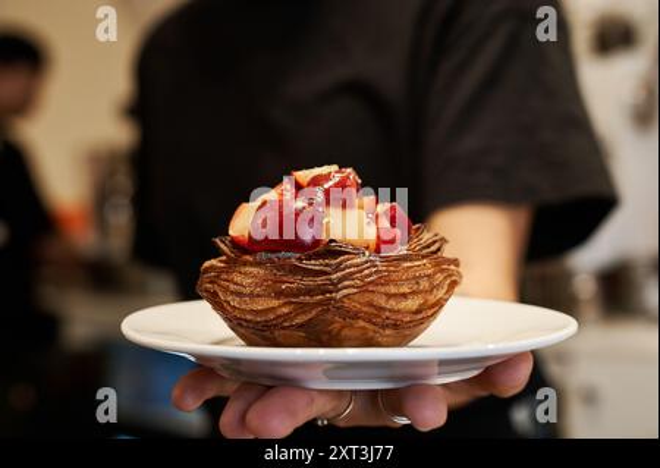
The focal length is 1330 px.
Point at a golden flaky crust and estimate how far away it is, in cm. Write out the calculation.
Pixel: (332, 292)
Endpoints: (203, 295), (458, 283)
Apparent span = sqrt((458 - 203)^2 + (295 - 283)^2) = 255 px
Actual span ≈ 10.3 cm
Depth = focal length * actual span / apparent span = 1330 * 10.3 / 255 = 53.7 cm
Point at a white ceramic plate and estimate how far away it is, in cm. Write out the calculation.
Pixel: (355, 367)
Endpoints: (126, 336), (575, 327)
Apparent span = sqrt((575 - 126)^2 + (336 - 327)^2) = 449 px
Actual span ≈ 17.3 cm
Depth = focal length * actual span / apparent span = 1330 * 17.3 / 449 = 51.2 cm
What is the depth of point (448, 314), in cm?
57.5
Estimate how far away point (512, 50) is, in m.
0.785
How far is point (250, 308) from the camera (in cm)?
54.0
